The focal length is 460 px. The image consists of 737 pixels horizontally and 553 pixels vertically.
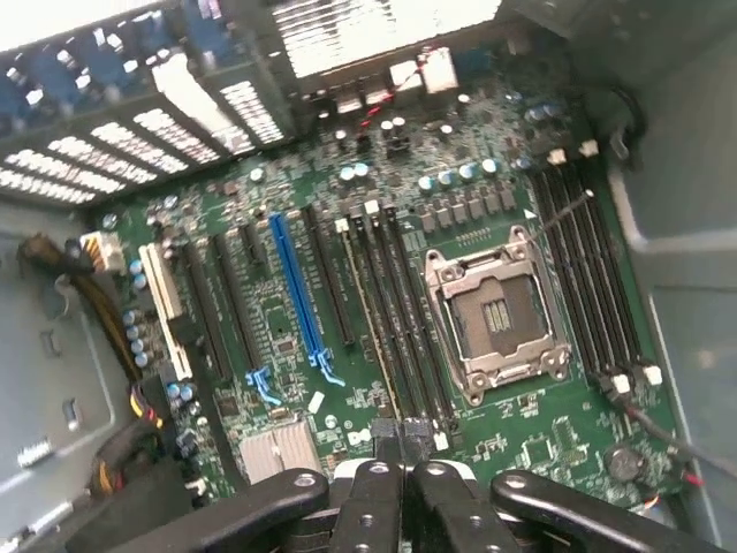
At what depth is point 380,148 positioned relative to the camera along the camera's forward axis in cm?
29.0

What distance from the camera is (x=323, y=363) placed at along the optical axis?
10.97 inches

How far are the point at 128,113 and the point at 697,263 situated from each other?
28.4 cm

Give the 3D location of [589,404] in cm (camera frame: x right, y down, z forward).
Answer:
(14.3, 7.9, 29.1)

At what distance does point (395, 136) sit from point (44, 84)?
185 mm

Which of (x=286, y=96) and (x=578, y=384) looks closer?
(x=286, y=96)

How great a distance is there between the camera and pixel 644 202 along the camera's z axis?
26.8cm

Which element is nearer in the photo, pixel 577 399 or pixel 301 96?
pixel 301 96

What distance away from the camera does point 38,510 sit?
0.652 feet

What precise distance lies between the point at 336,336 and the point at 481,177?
0.451ft

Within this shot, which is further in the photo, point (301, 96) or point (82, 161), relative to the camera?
point (301, 96)

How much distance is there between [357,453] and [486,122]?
228mm

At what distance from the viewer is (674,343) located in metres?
0.272

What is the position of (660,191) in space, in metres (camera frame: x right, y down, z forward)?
(0.164, -0.051, 0.251)

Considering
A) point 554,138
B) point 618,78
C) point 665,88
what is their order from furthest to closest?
point 554,138 > point 618,78 > point 665,88

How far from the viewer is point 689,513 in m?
0.303

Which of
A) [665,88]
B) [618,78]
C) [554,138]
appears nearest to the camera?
[665,88]

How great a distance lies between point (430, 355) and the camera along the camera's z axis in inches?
11.28

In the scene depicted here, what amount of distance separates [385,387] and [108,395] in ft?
0.550

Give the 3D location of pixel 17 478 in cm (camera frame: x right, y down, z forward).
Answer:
(-15.1, 8.5, 19.5)

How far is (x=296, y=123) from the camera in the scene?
10.97 inches

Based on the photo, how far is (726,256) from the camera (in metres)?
0.213

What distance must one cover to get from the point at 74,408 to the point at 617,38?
35.0 cm
